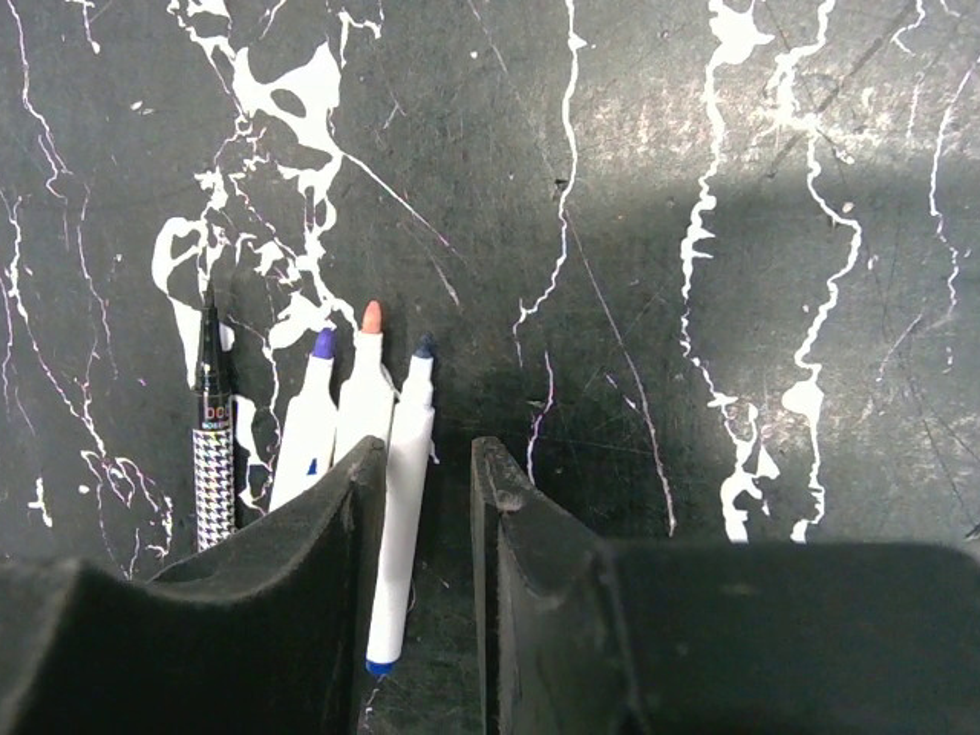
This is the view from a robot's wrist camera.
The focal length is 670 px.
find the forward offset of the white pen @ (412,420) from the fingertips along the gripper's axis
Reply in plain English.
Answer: Something like 0.3 inches.
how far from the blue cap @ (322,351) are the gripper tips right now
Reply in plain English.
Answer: 1.3 inches from the fingertips.
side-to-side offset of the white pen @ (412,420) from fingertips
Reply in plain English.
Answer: Best guess: 0.1 inches left.
